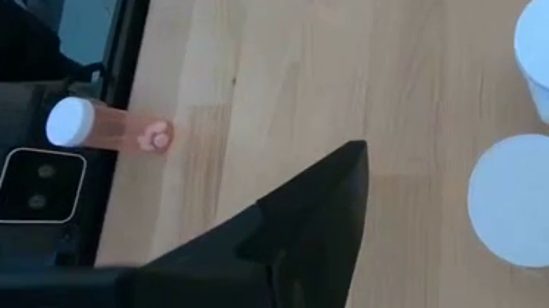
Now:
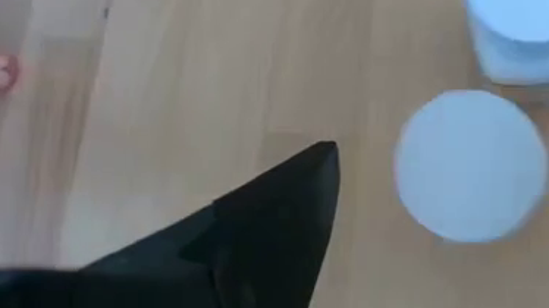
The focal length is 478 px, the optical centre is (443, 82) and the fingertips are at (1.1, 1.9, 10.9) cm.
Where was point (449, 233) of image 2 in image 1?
[515, 260]
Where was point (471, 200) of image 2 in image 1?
[532, 231]
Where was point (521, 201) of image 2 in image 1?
out of view
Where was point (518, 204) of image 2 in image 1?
out of view
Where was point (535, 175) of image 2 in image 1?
out of view
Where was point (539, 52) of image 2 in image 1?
out of view
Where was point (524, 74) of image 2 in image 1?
out of view
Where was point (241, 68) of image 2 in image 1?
[340, 121]
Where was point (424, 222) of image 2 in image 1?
[495, 251]
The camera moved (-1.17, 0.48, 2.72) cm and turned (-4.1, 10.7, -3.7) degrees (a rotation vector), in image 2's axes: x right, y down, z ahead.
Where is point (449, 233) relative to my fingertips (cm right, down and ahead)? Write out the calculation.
In image 1: (515, 260)
Lens distortion: small
Without the rotation = (515, 260) rotated by (4.1, -10.7, 3.7) degrees = (414, 222)
Shift in x = 414 − 449 = -35 px
Pixels from centre = 414 − 443 = -29 px
Depth = (focal length × move right − pixels from centre × move ahead) / shift = (478 × (-1.17) − (-29) × 2.72) / (-35) = (-559.26 − (-78.88)) / (-35) = -480.38 / (-35) = 13.7 cm
Right of the camera = (x − centre x) × depth / focal length = (449 − 443) × 13.7 / 478 = 0.2 cm
Down from the camera = (y − centre y) × depth / focal length = (233 − 82) × 13.7 / 478 = 4.3 cm
Offset = (right, down, depth) − fingertips = (0.2, 4.3, 13.7) − (1.1, 1.9, 10.9) = (-0.9, 2.4, 2.8) cm
Would the fingertips close on that exact spot? no
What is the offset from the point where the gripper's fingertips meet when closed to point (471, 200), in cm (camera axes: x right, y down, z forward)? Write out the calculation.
In image 1: (532, 231)
Lens distortion: small
Without the rotation = (532, 231) rotated by (4.1, -10.7, 3.7) degrees = (433, 195)
Shift in x = 433 − 471 = -38 px
Pixels from centre = 433 − 443 = -10 px
Depth = (focal length × move right − pixels from centre × move ahead) / shift = (478 × (-1.17) − (-10) × 2.72) / (-38) = (-559.26 − (-27.2)) / (-38) = -532.06 / (-38) = 14.0 cm
Right of the camera = (x − centre x) × depth / focal length = (471 − 443) × 14.0 / 478 = 0.8 cm
Down from the camera = (y − centre y) × depth / focal length = (200 − 82) × 14.0 / 478 = 3.5 cm
Offset = (right, down, depth) − fingertips = (0.8, 3.5, 14.0) − (1.1, 1.9, 10.9) = (-0.3, 1.6, 3.1) cm
Would the fingertips close on that exact spot? no
